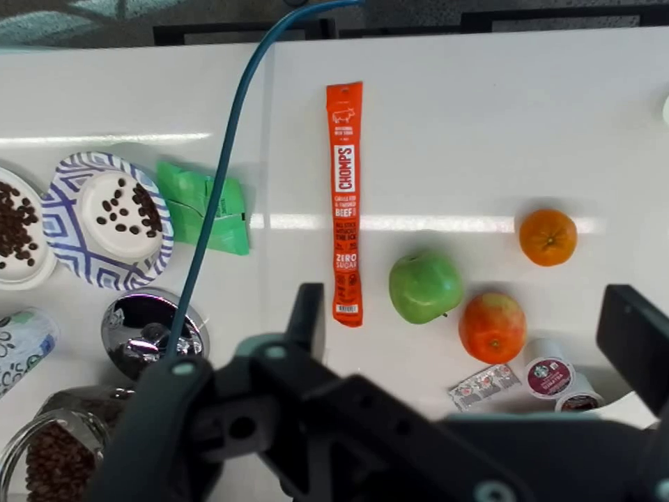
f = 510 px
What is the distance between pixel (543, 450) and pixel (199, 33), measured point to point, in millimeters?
About 1468 millimeters, straight-line.
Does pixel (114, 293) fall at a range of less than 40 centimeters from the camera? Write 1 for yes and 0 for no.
0
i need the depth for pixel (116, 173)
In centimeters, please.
Around 56.3 centimeters.
